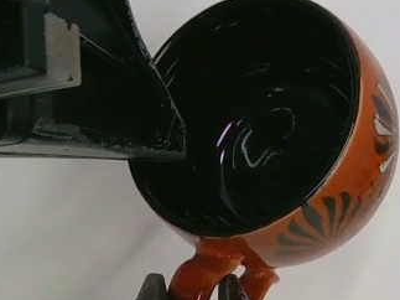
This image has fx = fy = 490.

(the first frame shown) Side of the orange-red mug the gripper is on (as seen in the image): left
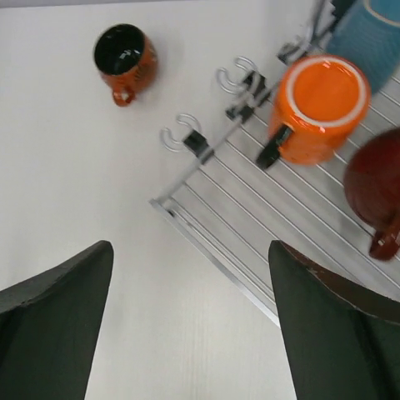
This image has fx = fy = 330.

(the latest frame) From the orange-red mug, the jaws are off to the right as seen in the photo.
